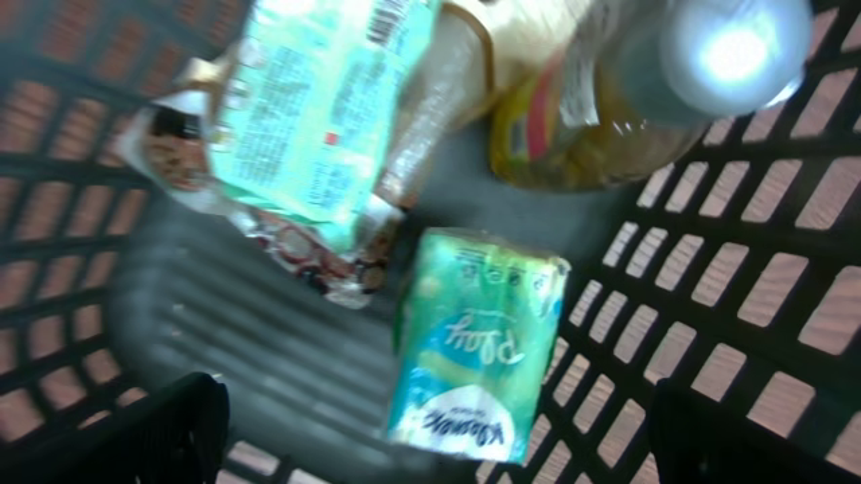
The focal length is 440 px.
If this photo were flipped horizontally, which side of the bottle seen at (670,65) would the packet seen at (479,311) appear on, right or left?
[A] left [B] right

B

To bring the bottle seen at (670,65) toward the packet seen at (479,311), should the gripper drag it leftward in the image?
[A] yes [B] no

A

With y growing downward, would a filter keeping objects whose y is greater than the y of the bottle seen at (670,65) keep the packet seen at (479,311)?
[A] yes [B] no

A

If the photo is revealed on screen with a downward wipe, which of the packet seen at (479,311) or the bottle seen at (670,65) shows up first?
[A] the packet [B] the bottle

B

